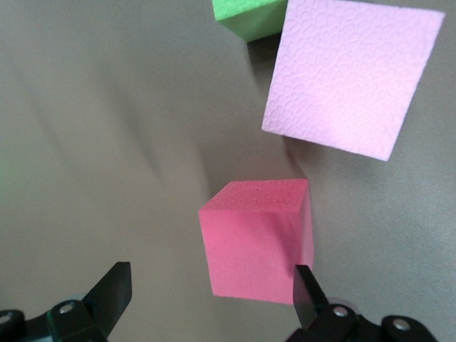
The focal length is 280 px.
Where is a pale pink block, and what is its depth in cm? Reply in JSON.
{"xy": [352, 58], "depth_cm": 11.7}
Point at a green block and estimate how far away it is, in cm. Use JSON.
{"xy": [254, 19], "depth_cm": 14.3}
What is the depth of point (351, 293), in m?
0.21
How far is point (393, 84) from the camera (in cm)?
11.4
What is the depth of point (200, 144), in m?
0.22
